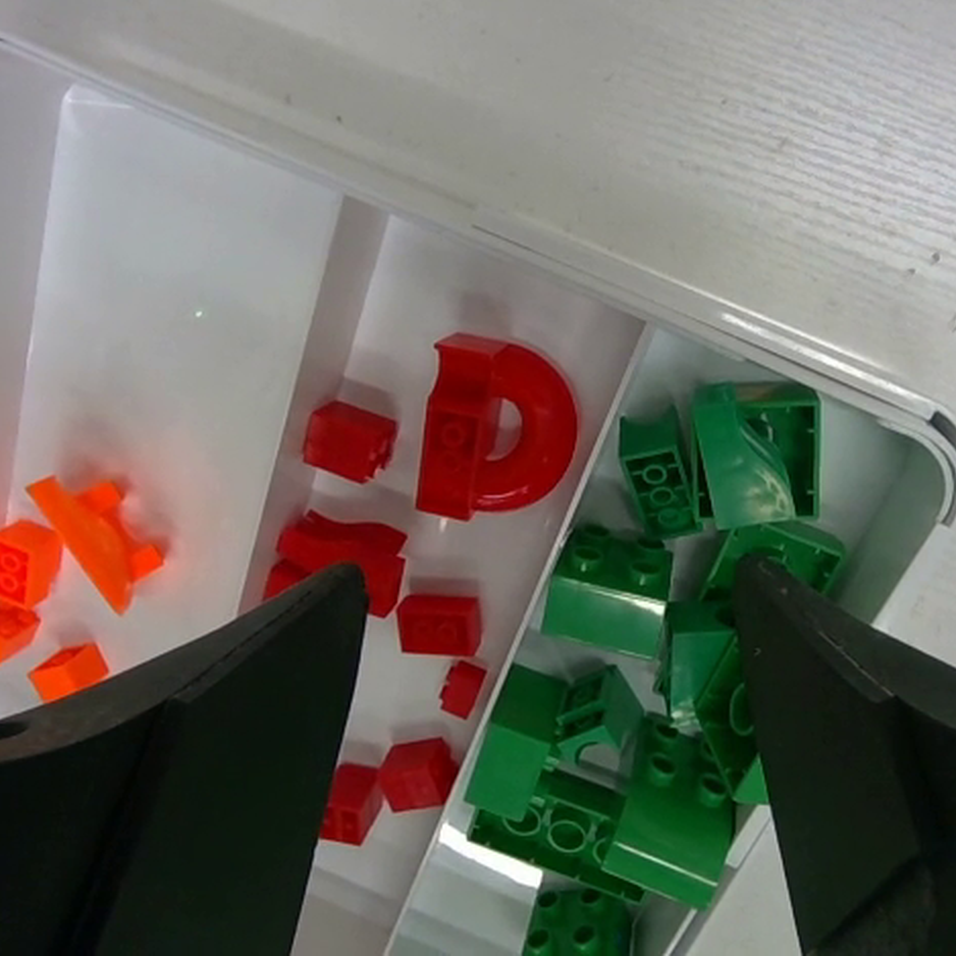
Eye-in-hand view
<question>Sweeping the gripper from the image's right edge toward its left edge, which object does it meet first, the small red lego near [416, 773] or the small green lego near [606, 598]?
[1] the small green lego [2] the small red lego</question>
<answer>[1] the small green lego</answer>
<question>Consider two statements: the small red lego near [416, 773] is to the right of the small green lego near [606, 598], and the small red lego near [416, 773] is to the left of the small green lego near [606, 598]. Which statement fails, the first claim or the second claim?
[1] the second claim [2] the first claim</question>
<answer>[2] the first claim</answer>
<question>After mirroring the image top-to-bottom, which would appear higher, the small green lego near [606, 598] or the small red lego near [416, 773]?
[1] the small red lego [2] the small green lego</question>
<answer>[1] the small red lego</answer>
<question>Cropping in from just one edge, from which edge, bottom or top, would the small red lego near [416, 773] survive longer than the small green lego near [606, 598]?
[1] bottom [2] top</question>
<answer>[2] top</answer>
